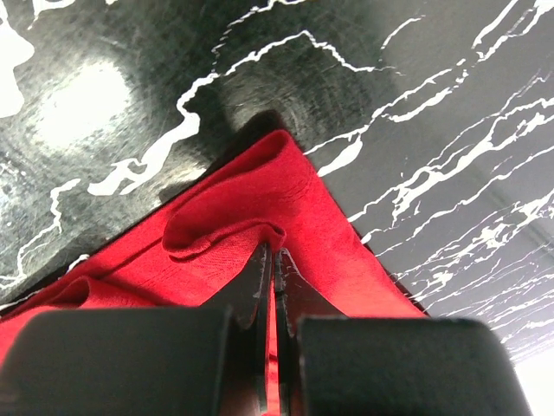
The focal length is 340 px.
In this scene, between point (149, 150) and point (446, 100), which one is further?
point (446, 100)

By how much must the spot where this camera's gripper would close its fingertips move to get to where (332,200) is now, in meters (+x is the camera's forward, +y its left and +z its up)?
(0.017, -0.029, 0.024)

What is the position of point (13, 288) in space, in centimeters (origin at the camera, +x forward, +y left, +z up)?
(15.4, 12.3, -3.6)

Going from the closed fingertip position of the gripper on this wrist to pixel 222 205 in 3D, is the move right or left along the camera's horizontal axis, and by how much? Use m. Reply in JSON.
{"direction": "left", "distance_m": 0.022}

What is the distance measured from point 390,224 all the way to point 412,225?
18 millimetres

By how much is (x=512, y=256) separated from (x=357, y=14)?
268mm

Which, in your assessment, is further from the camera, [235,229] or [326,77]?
[235,229]

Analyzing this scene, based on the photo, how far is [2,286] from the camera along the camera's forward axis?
152 mm

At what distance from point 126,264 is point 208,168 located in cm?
6.4

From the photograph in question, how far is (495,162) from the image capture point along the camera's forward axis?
0.19m

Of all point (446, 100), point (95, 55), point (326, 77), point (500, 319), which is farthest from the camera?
point (500, 319)

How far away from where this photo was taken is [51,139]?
0.370 feet

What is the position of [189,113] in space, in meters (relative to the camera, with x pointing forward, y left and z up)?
(0.120, 0.032, 0.035)

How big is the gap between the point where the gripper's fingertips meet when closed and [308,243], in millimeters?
30

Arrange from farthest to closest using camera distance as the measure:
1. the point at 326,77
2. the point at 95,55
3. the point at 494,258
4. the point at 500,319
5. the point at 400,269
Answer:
the point at 500,319 → the point at 494,258 → the point at 400,269 → the point at 326,77 → the point at 95,55

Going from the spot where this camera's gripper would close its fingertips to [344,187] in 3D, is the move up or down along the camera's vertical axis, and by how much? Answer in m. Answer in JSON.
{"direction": "up", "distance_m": 0.031}

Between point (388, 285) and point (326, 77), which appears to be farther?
point (388, 285)

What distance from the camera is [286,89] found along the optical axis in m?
0.12

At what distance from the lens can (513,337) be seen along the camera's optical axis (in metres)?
0.49

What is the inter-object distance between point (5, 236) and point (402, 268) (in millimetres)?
231

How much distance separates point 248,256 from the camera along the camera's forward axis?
160 millimetres

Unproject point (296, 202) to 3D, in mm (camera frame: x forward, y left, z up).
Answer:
(149, -8, 4)

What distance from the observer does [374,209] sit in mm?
188

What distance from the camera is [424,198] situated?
19.4 centimetres

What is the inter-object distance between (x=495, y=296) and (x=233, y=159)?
338mm

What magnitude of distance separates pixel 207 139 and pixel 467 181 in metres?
0.15

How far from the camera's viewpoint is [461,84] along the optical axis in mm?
144
